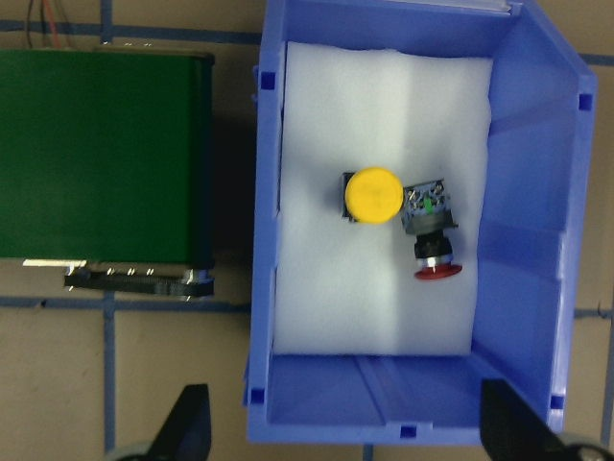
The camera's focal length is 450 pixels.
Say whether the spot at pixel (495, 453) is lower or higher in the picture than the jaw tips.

The spot at pixel (495, 453) is lower in the picture.

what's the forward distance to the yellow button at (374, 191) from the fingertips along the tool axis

Close to 141 mm.

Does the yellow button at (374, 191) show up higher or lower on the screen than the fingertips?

The yellow button at (374, 191) is higher in the camera image.

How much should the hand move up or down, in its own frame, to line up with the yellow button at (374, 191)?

The gripper should go 68 mm up.

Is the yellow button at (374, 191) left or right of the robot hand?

The answer is right.

